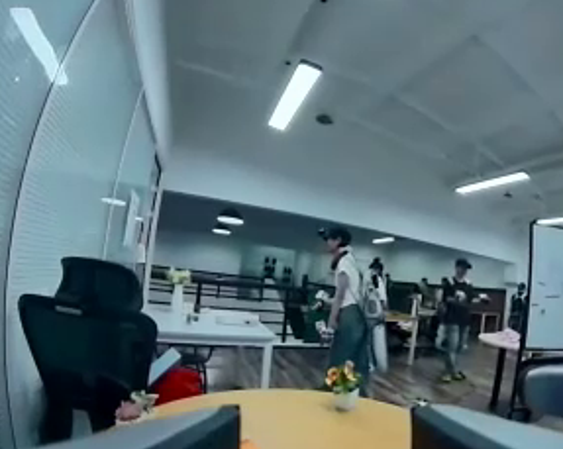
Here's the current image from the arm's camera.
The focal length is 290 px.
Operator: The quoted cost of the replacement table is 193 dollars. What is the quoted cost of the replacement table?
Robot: 193 dollars
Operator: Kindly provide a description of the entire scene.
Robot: The scene is a large indoor room with a white ceiling, bright rectangular lights and a wood-look floor. A round yellowish table bearing a small pot of colourful flowers stands in the foreground, with a black high-backed chair and a white table to the left. Several people stand in the middle of the room, and a whiteboard is partly visible on the right.
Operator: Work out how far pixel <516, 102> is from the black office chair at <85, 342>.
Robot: 14.7 feet
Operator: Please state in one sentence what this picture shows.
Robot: The picture shows an indoor workspace with tables, chairs and several people standing, viewed from behind a round table with the gripper's jaws visible at the bottom edge.
